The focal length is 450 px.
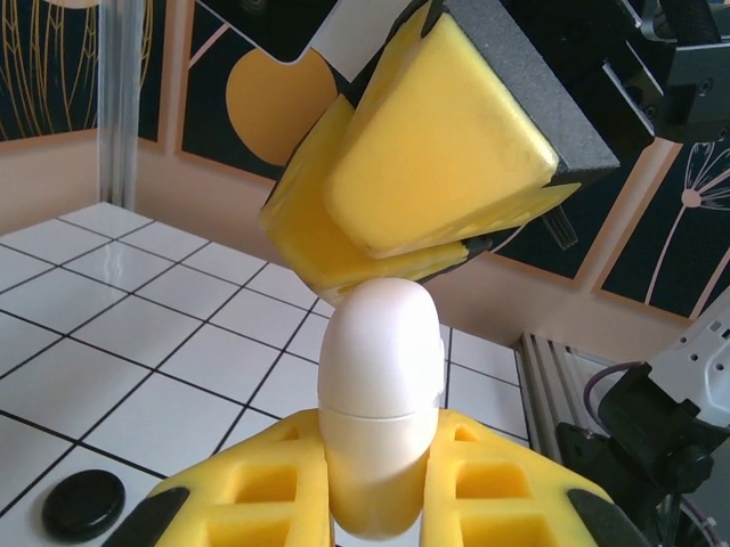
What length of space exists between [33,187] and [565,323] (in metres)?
0.812

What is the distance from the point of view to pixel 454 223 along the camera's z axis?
0.252 ft

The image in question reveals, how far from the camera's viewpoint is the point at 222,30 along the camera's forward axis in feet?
2.123

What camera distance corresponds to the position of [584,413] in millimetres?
584

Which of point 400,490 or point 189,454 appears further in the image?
point 189,454

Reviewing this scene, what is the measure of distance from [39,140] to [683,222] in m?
0.894

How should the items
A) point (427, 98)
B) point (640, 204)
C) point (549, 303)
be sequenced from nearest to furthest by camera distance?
point (427, 98)
point (640, 204)
point (549, 303)

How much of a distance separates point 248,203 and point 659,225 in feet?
2.055

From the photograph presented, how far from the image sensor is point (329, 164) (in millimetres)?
101

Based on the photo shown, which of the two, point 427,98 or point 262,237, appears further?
point 262,237

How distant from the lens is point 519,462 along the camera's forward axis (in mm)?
70

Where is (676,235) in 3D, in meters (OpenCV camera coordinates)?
(0.446, -0.058, 0.634)

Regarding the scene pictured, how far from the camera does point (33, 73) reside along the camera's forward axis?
56.5 centimetres

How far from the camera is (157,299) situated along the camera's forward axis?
21.63 inches

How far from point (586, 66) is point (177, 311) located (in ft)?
1.691

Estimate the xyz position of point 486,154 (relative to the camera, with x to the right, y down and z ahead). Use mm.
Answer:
(21, -20, 75)

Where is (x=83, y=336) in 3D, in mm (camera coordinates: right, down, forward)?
(-287, 62, 460)

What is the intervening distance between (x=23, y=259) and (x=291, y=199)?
0.601 m

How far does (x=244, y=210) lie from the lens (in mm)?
759

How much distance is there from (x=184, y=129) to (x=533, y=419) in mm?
663

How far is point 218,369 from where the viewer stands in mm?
472

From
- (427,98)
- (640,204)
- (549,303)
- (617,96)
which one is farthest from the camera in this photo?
(549,303)

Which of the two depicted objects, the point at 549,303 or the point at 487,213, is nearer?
the point at 487,213
